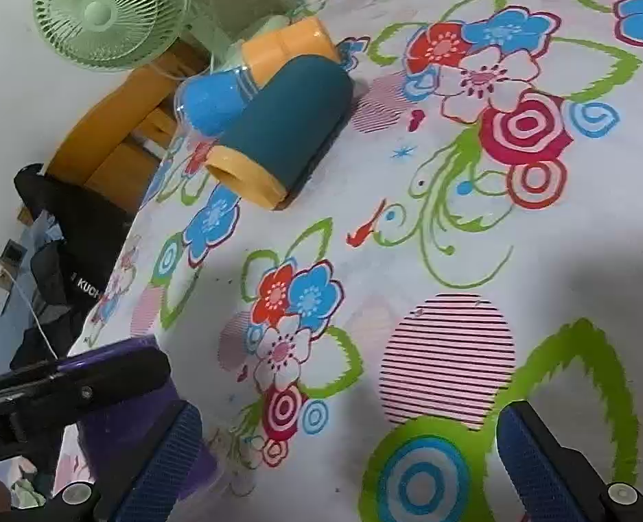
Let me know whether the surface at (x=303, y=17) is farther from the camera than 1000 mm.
No.
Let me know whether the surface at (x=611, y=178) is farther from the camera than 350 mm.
No.
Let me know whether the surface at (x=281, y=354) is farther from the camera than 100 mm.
Yes.
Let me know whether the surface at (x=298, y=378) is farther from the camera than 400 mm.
No.
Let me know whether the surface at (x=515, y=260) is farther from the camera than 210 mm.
No.
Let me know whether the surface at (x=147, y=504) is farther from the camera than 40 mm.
Yes.
